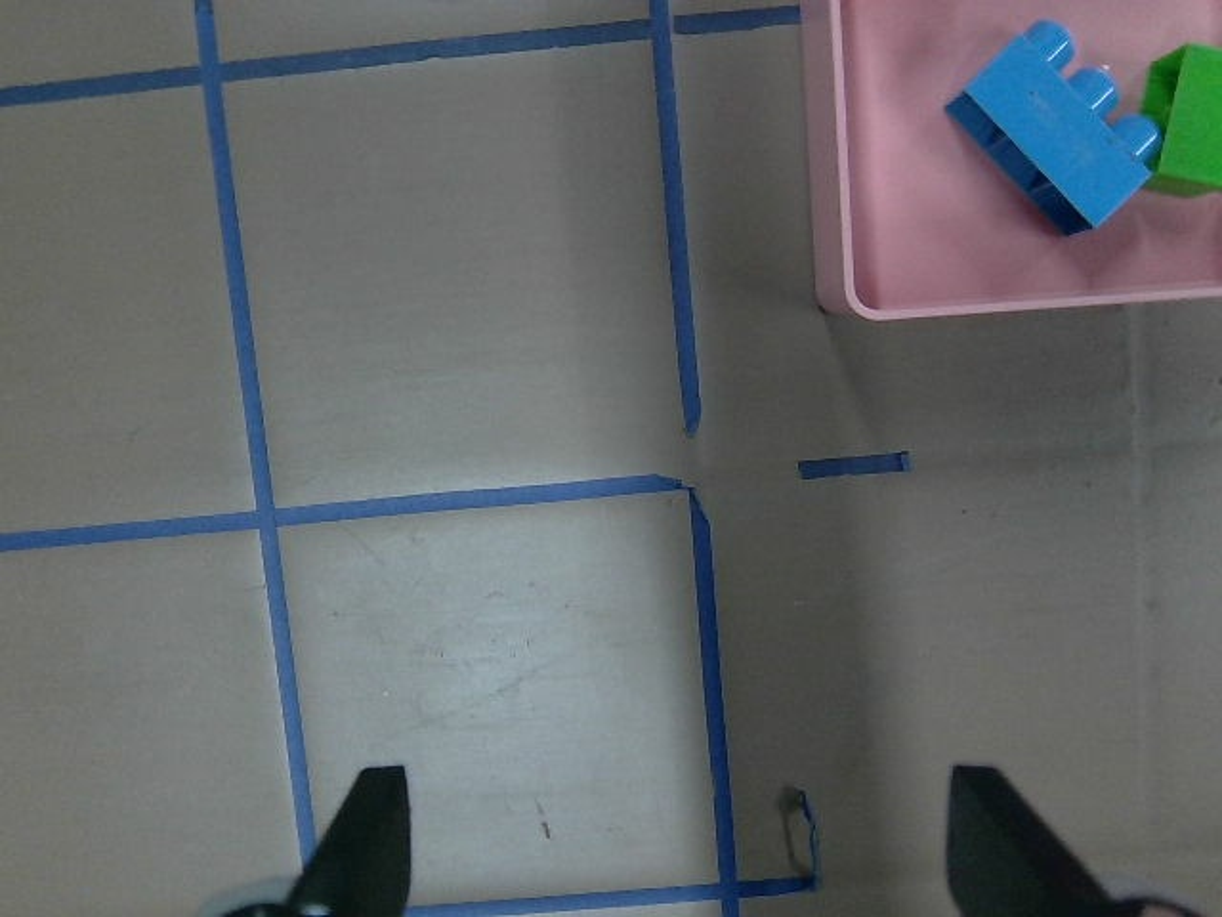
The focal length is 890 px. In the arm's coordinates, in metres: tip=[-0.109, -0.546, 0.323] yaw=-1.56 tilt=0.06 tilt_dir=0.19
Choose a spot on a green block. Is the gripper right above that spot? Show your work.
Green block: pixel (1180, 104)
Going straight down, the gripper lands at: (650, 533)
Error right in the picture ~ 0.260 m
Error up in the picture ~ 0.212 m
Picture right, in the arm's axes = (cos(yaw), sin(yaw)) = (cos(-1.56), sin(-1.56)) = (0.011, -1.000)
Picture up, in the arm's axes = (-sin(yaw), cos(yaw)) = (1.000, 0.011)
Move = error right * picture right + error up * picture up = 0.260 * (0.011, -1.000) + 0.212 * (1.000, 0.011) = (0.215, -0.258) m
New position = tip + move = (-0.109, -0.546) + (0.215, -0.258) = (0.106, -0.804) m
Distance to move = sqrt(0.215**2 + (-0.258)**2) = 0.336 m
Lined up (within 0.02 m)? 0.336 >= 0.02, so no
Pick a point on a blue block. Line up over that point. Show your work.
Blue block: pixel (1037, 123)
Going straight down, the gripper lands at: (650, 533)
Error right in the picture ~ 0.191 m
Error up in the picture ~ 0.204 m
Picture right, in the arm's axes = (cos(yaw), sin(yaw)) = (cos(-1.56), sin(-1.56)) = (0.011, -1.000)
Picture up, in the arm's axes = (-sin(yaw), cos(yaw)) = (1.000, 0.011)
Move = error right * picture right + error up * picture up = 0.191 * (0.011, -1.000) + 0.204 * (1.000, 0.011) = (0.206, -0.189) m
New position = tip + move = (-0.109, -0.546) + (0.206, -0.189) = (0.097, -0.735) m
Distance to move = sqrt(0.206**2 + (-0.189)**2) = 0.280 m
Lined up before the move (within 0.02 m)? 0.280 >= 0.02, so no
